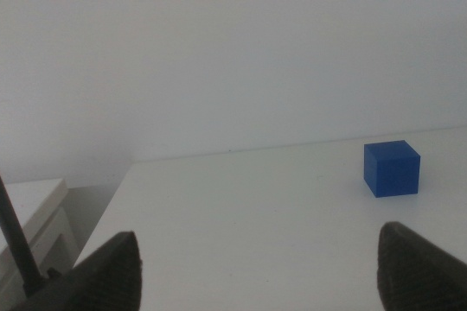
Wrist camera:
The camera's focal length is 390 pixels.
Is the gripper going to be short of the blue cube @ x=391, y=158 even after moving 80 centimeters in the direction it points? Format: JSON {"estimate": false}
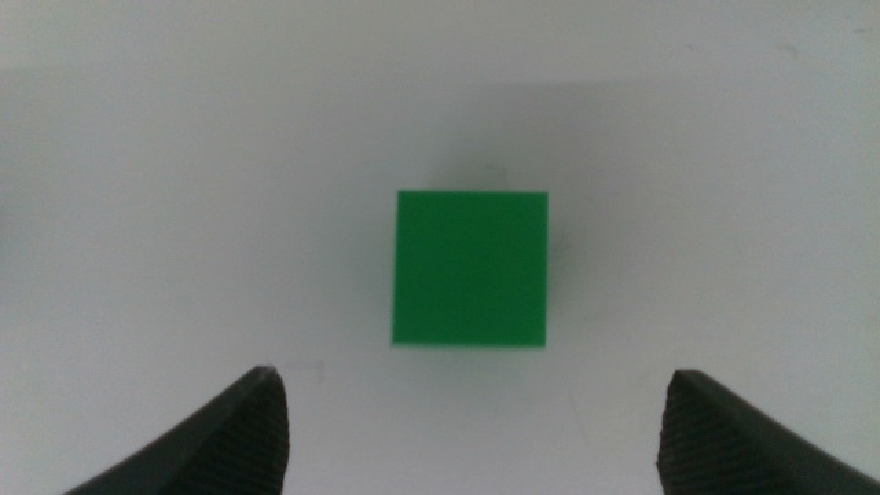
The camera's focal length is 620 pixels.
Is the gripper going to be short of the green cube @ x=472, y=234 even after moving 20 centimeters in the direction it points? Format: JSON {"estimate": false}
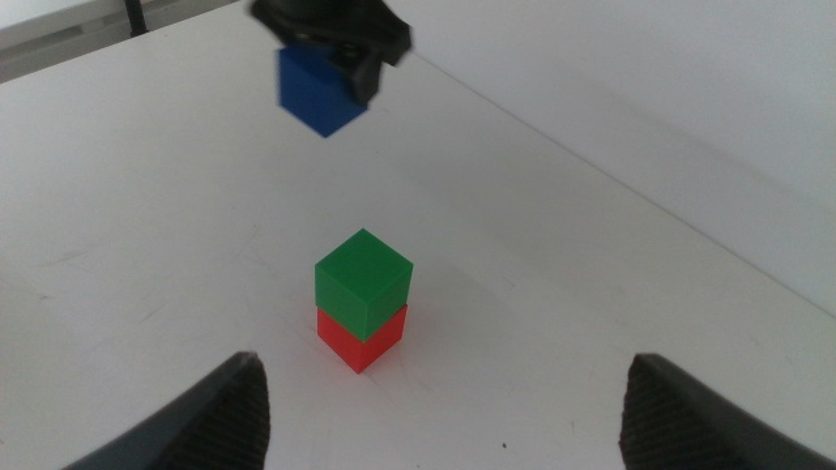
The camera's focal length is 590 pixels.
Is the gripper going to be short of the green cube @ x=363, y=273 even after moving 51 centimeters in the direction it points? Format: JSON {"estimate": false}
